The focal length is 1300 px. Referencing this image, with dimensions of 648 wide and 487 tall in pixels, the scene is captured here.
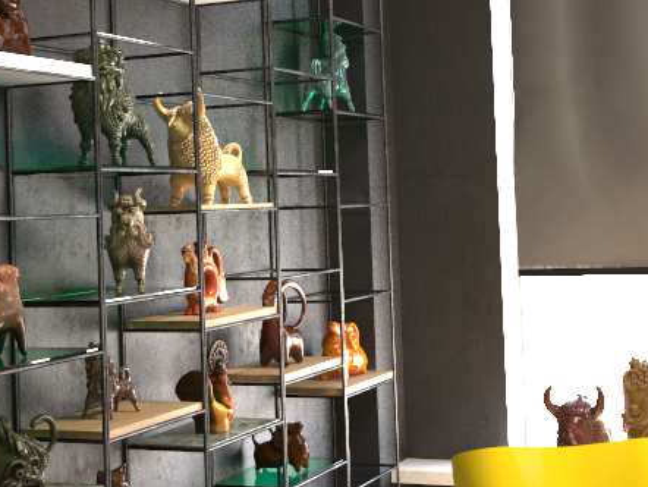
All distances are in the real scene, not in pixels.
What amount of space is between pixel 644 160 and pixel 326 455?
1.68 meters

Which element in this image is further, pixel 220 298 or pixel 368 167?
pixel 368 167

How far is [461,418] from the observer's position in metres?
5.30

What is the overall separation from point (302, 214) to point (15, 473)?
2242 mm

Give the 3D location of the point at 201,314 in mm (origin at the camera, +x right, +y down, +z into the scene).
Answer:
(-343, 198, 3674)

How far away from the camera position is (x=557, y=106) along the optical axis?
5079 millimetres

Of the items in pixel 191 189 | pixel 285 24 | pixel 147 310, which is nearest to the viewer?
pixel 147 310

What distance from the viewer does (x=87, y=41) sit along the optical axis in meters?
3.65

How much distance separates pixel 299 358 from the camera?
175 inches

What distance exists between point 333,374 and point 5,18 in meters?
2.22

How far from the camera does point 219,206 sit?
3.80 meters

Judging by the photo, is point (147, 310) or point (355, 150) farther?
point (355, 150)

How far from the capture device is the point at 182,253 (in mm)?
3866

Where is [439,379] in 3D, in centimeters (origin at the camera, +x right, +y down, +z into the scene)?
(47, 55, 533)

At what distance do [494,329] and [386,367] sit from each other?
461mm

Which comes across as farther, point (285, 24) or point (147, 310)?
point (285, 24)

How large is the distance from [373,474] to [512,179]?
1.33 meters

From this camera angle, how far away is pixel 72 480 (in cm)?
356

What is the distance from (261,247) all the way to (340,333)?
0.42 m

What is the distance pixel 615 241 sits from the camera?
502 centimetres

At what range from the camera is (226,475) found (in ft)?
14.3

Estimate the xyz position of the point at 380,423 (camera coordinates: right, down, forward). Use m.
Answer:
(0.22, 0.70, 5.14)

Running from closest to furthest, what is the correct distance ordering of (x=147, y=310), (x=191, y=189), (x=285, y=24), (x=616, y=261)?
(x=147, y=310), (x=191, y=189), (x=285, y=24), (x=616, y=261)
